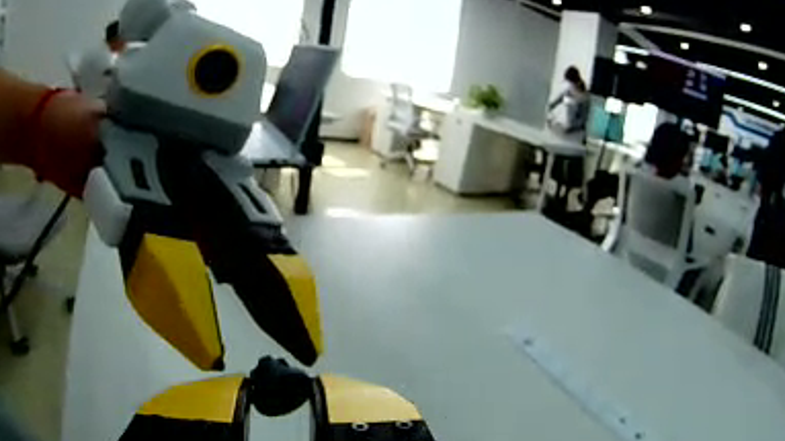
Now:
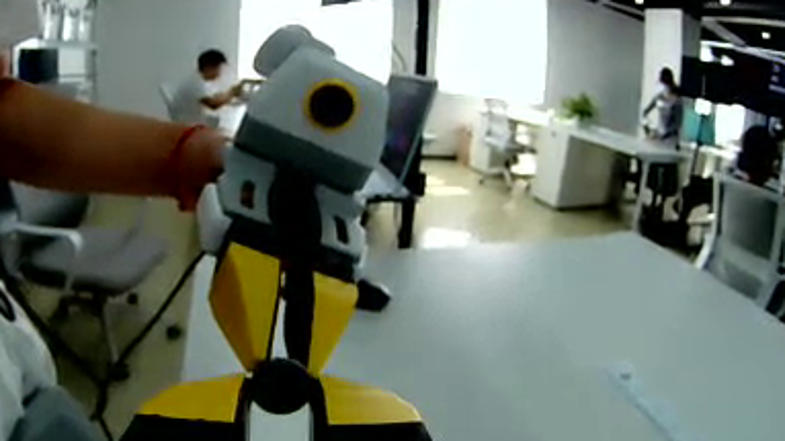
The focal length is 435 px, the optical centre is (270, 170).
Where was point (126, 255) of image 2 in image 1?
[22, 223]
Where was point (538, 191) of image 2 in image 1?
[440, 177]
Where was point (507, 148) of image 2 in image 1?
[410, 133]
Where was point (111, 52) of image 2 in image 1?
[20, 18]
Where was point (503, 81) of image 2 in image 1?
[410, 67]
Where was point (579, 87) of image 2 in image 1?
[487, 78]
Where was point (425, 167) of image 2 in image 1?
[325, 143]
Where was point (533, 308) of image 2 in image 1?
[433, 275]
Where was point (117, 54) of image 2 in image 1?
[26, 20]
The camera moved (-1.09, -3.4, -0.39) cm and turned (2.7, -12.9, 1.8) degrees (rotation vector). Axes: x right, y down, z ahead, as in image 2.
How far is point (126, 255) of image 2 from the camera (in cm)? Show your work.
Same point in image 1: (22, 223)
Lens distortion: too large to triangulate
Estimated depth ≈ 148.0 cm
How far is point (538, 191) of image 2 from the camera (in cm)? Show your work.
Same point in image 1: (440, 177)
Lens distortion: too large to triangulate
Estimated depth ≈ 352.8 cm
